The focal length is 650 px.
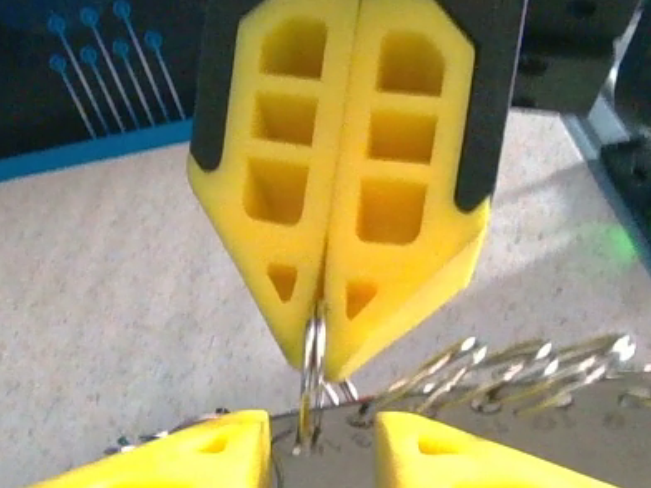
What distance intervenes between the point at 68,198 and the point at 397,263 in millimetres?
593

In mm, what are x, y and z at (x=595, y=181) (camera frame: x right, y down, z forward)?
(195, -45, 468)

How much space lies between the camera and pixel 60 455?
39.6cm

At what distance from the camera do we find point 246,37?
105 millimetres

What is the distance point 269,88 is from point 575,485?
71 millimetres

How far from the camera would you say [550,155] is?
0.503 meters

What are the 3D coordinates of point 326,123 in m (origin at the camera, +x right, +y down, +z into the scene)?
(0.000, -0.019, 0.103)

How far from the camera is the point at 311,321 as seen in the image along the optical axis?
0.339 feet

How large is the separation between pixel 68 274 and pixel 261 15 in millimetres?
479

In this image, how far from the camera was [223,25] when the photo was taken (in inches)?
4.16

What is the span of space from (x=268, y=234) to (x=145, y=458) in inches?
1.60

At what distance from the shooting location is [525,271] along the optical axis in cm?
42.1

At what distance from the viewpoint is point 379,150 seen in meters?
0.108

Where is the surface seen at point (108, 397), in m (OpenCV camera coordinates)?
(-0.141, 0.099, 0.421)

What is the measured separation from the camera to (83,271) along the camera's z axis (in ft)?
1.741

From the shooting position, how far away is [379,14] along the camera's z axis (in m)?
0.101

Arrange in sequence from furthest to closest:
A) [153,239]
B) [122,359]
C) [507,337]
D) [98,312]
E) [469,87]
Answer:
1. [153,239]
2. [98,312]
3. [122,359]
4. [507,337]
5. [469,87]

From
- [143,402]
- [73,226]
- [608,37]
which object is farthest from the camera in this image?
[73,226]

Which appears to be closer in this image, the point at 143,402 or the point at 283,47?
the point at 283,47

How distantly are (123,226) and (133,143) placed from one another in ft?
0.525

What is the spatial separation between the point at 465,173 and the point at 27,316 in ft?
1.587

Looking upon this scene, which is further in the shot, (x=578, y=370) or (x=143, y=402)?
(x=143, y=402)
